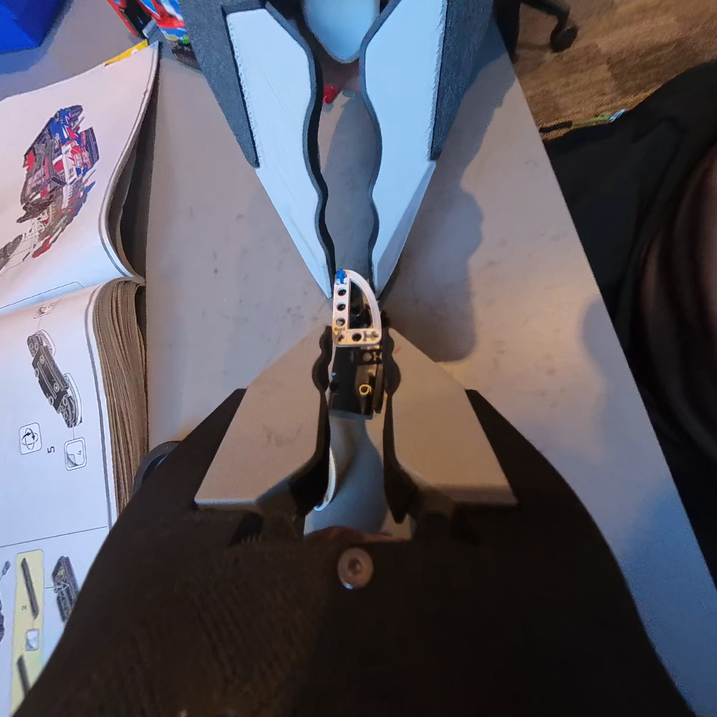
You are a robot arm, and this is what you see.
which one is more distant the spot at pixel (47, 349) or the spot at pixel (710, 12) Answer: The spot at pixel (710, 12) lies farther out.
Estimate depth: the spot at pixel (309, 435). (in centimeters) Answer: Maybe 7.9 centimetres.
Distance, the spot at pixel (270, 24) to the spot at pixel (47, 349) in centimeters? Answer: Looks like 20.5 centimetres.
